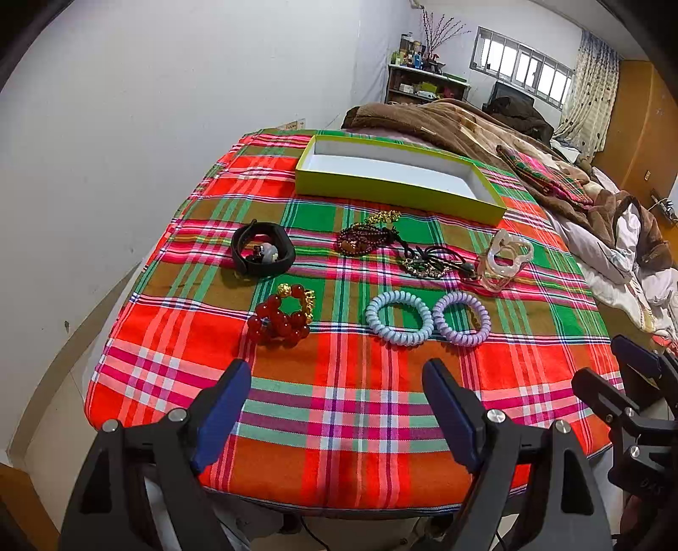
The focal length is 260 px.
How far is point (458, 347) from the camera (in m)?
0.185
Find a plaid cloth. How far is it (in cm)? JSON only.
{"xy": [337, 427], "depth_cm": 14.6}
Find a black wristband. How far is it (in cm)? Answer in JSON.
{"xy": [248, 266], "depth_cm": 20.4}
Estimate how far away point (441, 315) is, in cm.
19.2
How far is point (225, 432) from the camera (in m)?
0.078
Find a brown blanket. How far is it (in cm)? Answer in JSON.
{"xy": [453, 125], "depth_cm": 64.3}
